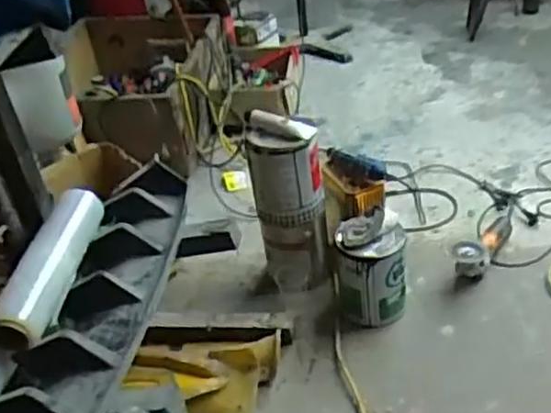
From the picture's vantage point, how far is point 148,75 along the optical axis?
243.2cm

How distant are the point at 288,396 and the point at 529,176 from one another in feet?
3.699

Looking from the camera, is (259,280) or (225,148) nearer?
(259,280)

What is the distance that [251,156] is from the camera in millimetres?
1614

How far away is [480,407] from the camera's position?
1.389 m

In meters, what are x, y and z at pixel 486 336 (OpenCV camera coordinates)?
(0.500, 0.308, 1.575)

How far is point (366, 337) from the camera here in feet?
5.225

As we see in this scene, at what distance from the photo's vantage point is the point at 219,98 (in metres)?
2.403

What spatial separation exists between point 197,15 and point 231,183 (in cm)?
73.9

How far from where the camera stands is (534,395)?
4.581 feet

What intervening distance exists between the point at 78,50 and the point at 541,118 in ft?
5.537

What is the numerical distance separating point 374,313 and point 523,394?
15.55 inches

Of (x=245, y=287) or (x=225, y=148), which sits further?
(x=225, y=148)

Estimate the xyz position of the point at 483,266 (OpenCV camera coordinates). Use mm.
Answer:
(538, 155, 1731)

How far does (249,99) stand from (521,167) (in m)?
0.961

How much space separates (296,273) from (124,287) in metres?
0.522

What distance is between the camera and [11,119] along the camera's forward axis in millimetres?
1448

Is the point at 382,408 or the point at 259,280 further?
the point at 259,280

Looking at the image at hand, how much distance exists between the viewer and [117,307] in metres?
1.304

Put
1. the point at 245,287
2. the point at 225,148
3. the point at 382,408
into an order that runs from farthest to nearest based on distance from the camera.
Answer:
the point at 225,148
the point at 245,287
the point at 382,408

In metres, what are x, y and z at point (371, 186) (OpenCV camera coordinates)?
(0.245, -0.049, 1.748)

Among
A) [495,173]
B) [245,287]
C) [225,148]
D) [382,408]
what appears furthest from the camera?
[225,148]

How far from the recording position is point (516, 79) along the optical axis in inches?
107.77
